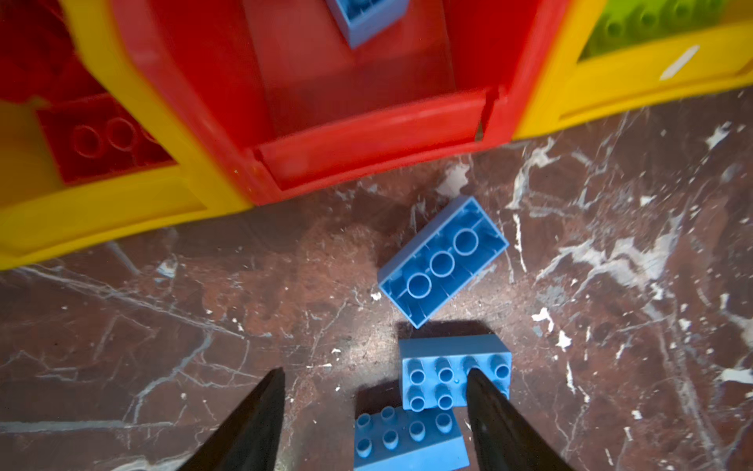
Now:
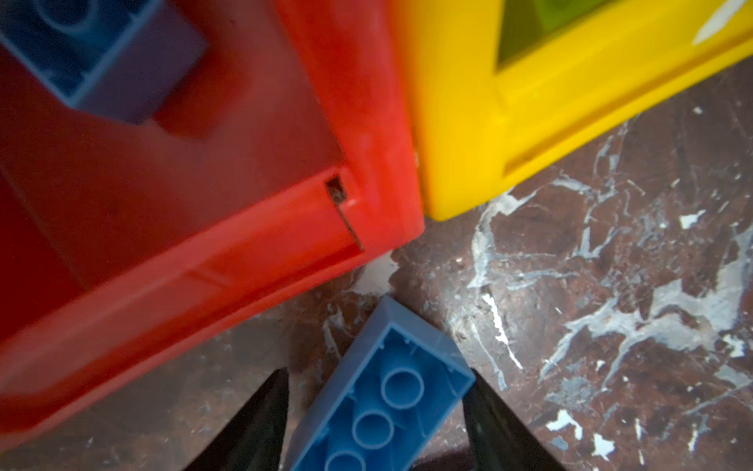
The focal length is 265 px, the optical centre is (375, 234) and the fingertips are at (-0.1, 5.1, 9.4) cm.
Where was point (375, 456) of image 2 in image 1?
[438, 282]
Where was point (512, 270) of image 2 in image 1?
[534, 203]
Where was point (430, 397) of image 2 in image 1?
[479, 254]
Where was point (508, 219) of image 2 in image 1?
[540, 170]
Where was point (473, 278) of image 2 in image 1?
[510, 202]
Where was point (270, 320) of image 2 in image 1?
[380, 196]
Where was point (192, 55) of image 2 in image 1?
[398, 17]
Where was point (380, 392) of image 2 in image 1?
[452, 242]
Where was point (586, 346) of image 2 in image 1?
[568, 267]
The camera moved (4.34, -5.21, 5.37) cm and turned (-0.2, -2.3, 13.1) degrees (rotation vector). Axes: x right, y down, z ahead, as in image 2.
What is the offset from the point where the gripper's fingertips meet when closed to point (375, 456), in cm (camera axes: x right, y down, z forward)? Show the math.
Match in image 1: (438, 282)
Lens distortion: small
Corrected for the turn = (438, 282) rotated by (0.2, 2.3, -13.1) degrees = (459, 265)
Disparity in y = 265 − 456 = -191 px
Pixels from centre = 265 − 234 = 31 px
Depth = (focal length × move down − pixels from centre × move ahead) / disparity = (265 × (-5.21) − 31 × 5.37) / (-191) = (-1380.65 − 166.47) / (-191) = -1547.12 / (-191) = 8.1 cm
Right of the camera ≈ 0.0 cm
Down from the camera ≈ 6.4 cm
From the fingertips = (right, down, depth) − fingertips = (0.0, 6.4, 8.1) − (-0.1, 5.1, 9.4) = (0.1, 1.3, -1.3) cm
Between the fingers? yes
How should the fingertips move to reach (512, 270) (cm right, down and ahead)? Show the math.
Match in image 1: (534, 203)
Lens distortion: small
Corrected for the turn = (534, 203) rotated by (0.2, 2.3, -13.1) degrees = (537, 164)
Disparity in y = 164 − 270 = -106 px
Pixels from centre = 164 − 234 = -70 px
Depth = (focal length × move down − pixels from centre × move ahead) / disparity = (265 × (-5.21) − (-70) × 5.37) / (-106) = (-1380.65 − (-375.9)) / (-106) = -1004.75 / (-106) = 9.5 cm
Right of the camera = (x − centre x) × depth / focal length = (512 − 375) × 9.5 / 265 = 4.9 cm
Down from the camera = (y − centre y) × depth / focal length = (270 − 234) × 9.5 / 265 = 1.3 cm
From the fingertips = (right, down, depth) − fingertips = (4.9, 1.3, 9.5) − (-0.1, 5.1, 9.4) = (5.0, -3.8, 0.1) cm
Between the fingers? no
